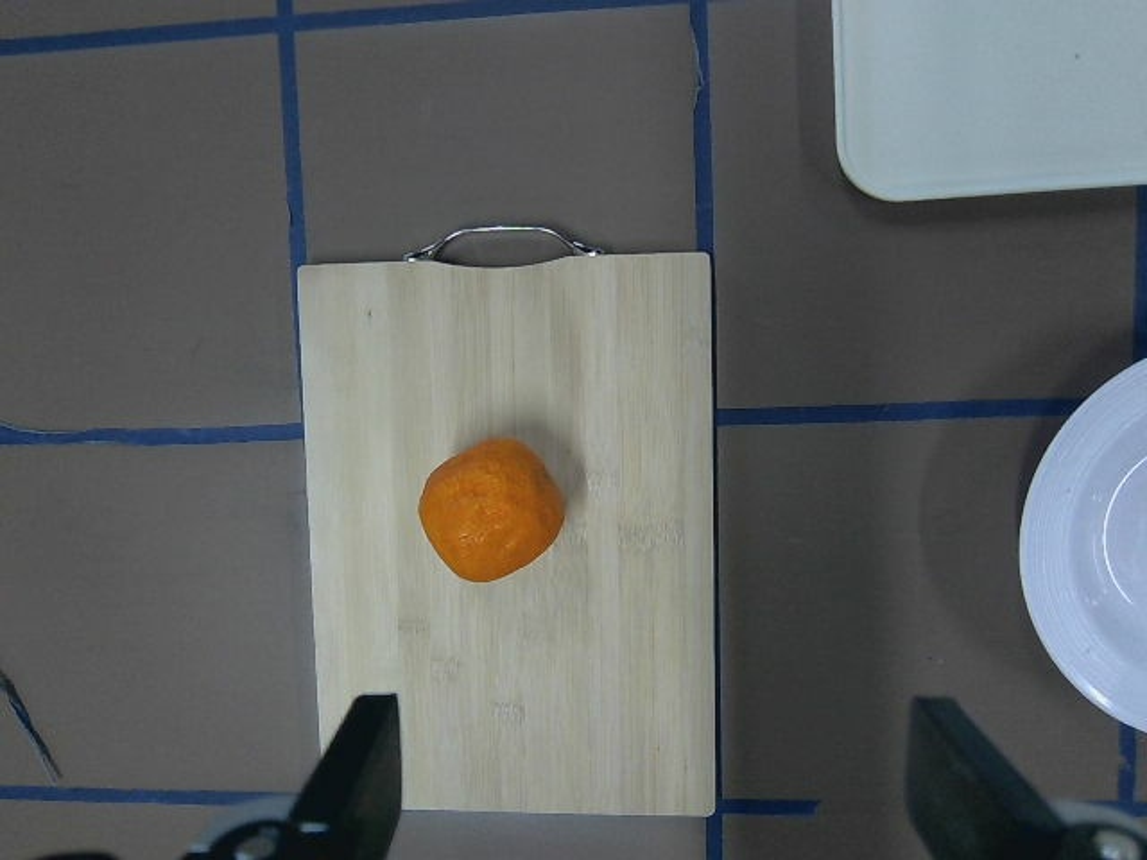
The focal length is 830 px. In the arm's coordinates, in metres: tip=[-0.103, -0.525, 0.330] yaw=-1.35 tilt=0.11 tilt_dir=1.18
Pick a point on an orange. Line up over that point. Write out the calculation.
Orange: at (493, 511)
Going straight down, the gripper lands at: (653, 502)
Offset right in the picture ≈ -0.080 m
Offset up in the picture ≈ 0.005 m
Picture right, in the arm's axes = (cos(yaw), sin(yaw)) = (cos(-1.35), sin(-1.35)) = (0.219, -0.976)
Picture up, in the arm's axes = (-sin(yaw), cos(yaw)) = (0.976, 0.219)
Move = offset right × picture right + offset up × picture up = -0.080 × (0.219, -0.976) + 0.005 × (0.976, 0.219) = (-0.013, 0.079) m
Goal = tip + move = (-0.103, -0.525) + (-0.013, 0.079) = (-0.116, -0.446) m
Distance to move = √((-0.013)² + 0.079²) = 0.080 m
Lined up before moving (within 0.02 m)? 0.080 ≥ 0.02, so no
